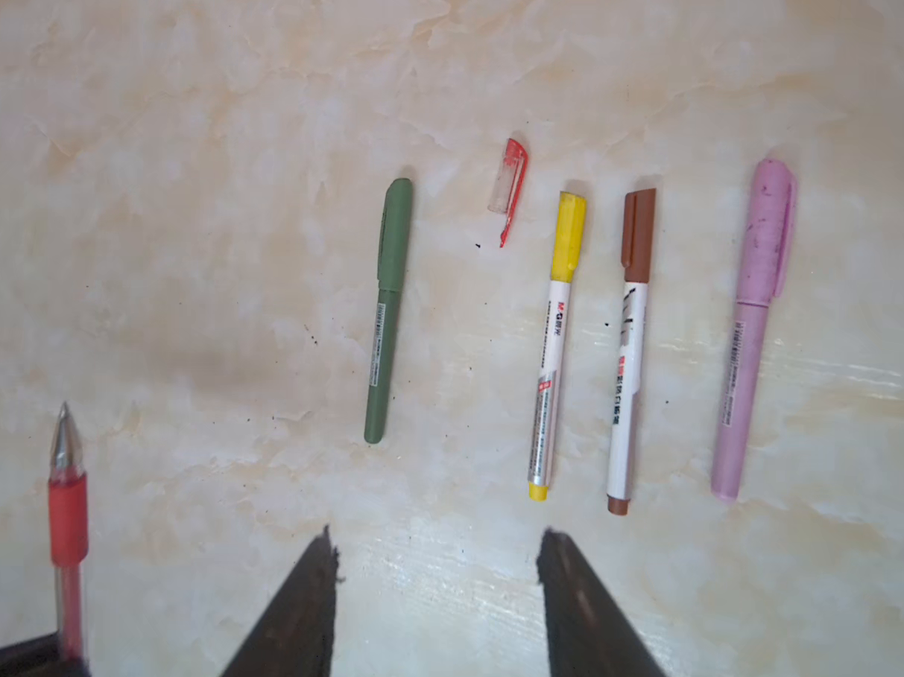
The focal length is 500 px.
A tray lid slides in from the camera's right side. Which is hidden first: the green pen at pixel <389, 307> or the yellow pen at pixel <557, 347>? the yellow pen
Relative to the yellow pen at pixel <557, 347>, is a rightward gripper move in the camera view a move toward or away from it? toward
